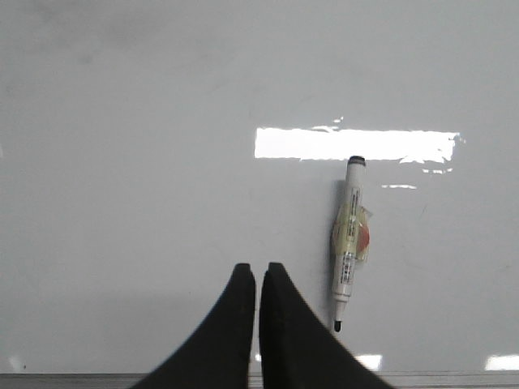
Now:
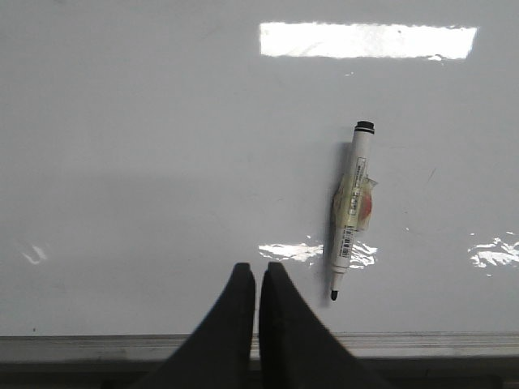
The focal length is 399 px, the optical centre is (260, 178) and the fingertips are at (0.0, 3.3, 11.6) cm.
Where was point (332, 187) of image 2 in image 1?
[330, 221]
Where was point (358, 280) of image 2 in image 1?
[360, 311]
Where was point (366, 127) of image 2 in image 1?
[358, 160]
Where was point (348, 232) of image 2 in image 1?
[348, 258]
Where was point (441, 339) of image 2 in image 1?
[451, 379]
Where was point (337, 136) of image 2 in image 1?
[332, 175]
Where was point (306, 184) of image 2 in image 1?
[304, 218]
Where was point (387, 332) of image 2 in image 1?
[394, 371]
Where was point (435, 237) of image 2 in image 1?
[432, 270]
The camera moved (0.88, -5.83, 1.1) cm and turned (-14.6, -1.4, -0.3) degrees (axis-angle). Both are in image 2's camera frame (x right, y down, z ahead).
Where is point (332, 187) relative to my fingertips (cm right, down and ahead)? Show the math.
Same point in image 1: (330, 221)
Lens distortion: small
With the camera's turn undone = (330, 221) rotated by (14.6, 1.4, 0.3) degrees = (341, 119)
Disparity in y = 119 - 187 = -68 px
Pixels from centre = 119 - 178 = -59 px
Depth = (focal length * move down - pixels from centre * move ahead) / disparity = (399 * (-5.83) - (-59) * 1.1) / (-68) = (-2326.17 - (-64.9)) / (-68) = -2261.27 / (-68) = 33.3 cm
Right of the camera = (x - centre x) * depth / focal length = (332 - 260) * 33.3 / 399 = 6.0 cm
Down from the camera = (y - centre y) * depth / focal length = (187 - 178) * 33.3 / 399 = 0.8 cm
From the fingertips = (right, down, depth) - fingertips = (6.0, 0.8, 33.3) - (0.0, 3.3, 11.6) = (6.0, -2.5, 21.7) cm
If I closed now, would that point be between the fingertips? no
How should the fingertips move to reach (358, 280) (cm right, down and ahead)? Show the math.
Same point in image 1: (360, 311)
Lens distortion: small
With the camera's turn undone = (360, 311) rotated by (14.6, 1.4, 0.3) degrees = (365, 206)
Disparity in y = 206 - 280 = -74 px
Pixels from centre = 206 - 178 = 28 px
Depth = (focal length * move down - pixels from centre * move ahead) / disparity = (399 * (-5.83) - 28 * 1.1) / (-74) = (-2326.17 - 30.8) / (-74) = -2356.97 / (-74) = 31.9 cm
Right of the camera = (x - centre x) * depth / focal length = (358 - 260) * 31.9 / 399 = 7.8 cm
Down from the camera = (y - centre y) * depth / focal length = (280 - 178) * 31.9 / 399 = 8.2 cm
From the fingertips = (right, down, depth) - fingertips = (7.8, 8.2, 31.9) - (0.0, 3.3, 11.6) = (7.8, 4.9, 20.3) cm
If I closed now, would that point be between the fingertips? no
